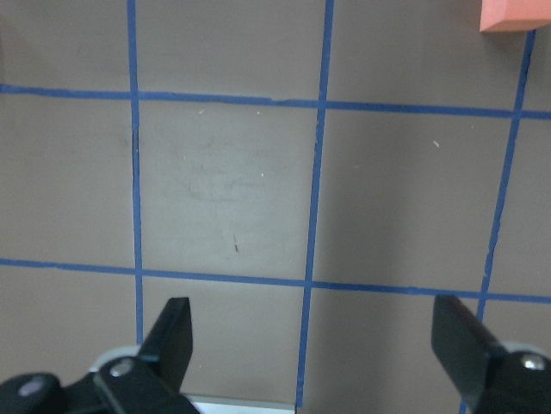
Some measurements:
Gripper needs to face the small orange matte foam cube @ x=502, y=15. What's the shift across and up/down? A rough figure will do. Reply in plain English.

That's 21 cm right and 18 cm up.

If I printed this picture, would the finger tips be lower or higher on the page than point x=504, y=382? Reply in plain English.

In the picture, the finger tips appear higher than point x=504, y=382.

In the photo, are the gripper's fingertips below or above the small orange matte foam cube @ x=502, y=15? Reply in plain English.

The gripper's fingertips appear below the small orange matte foam cube @ x=502, y=15 in the photo.

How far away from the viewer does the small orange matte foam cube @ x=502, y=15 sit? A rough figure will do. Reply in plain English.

42 cm from the camera.

